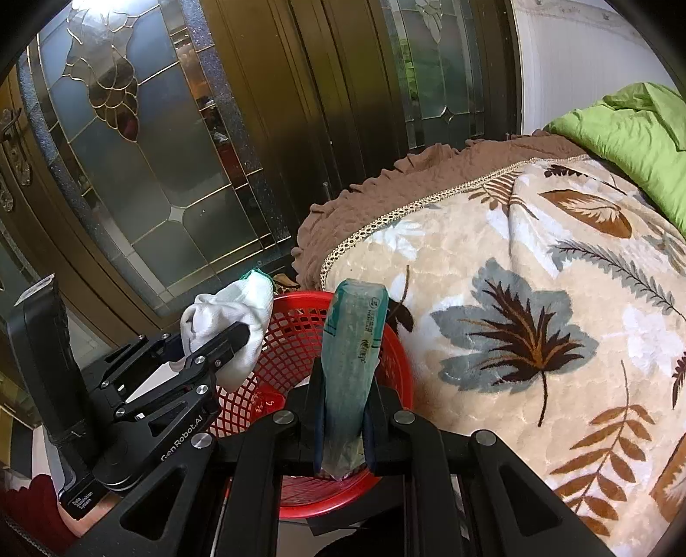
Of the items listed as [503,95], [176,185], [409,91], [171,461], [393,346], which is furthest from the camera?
[503,95]

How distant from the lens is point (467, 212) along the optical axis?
11.06 inches

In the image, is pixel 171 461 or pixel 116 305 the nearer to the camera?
pixel 171 461

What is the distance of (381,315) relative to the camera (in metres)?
0.087

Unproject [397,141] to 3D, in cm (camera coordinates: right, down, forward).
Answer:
(15.6, -39.1, 67.5)

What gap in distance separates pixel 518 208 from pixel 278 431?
0.320m

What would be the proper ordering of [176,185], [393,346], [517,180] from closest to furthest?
[393,346] → [517,180] → [176,185]

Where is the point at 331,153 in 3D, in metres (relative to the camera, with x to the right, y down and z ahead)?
(-0.029, -0.321, 0.631)

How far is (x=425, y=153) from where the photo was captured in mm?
387

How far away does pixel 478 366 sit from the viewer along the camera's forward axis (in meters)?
0.173

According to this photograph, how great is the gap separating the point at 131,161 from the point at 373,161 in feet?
2.068

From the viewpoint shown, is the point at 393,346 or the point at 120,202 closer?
the point at 393,346

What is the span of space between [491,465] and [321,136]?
0.682 m

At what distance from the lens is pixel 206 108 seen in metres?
0.447

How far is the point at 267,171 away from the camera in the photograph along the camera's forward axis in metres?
0.603

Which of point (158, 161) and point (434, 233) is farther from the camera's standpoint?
point (158, 161)

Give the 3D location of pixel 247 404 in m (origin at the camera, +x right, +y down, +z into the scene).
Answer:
(-0.104, 0.136, 0.253)

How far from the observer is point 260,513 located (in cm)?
3.8

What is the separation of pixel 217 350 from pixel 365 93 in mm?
667

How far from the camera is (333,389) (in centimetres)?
8.8

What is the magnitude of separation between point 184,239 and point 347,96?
55.6cm

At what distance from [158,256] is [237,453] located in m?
0.734

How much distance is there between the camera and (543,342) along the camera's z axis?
161mm
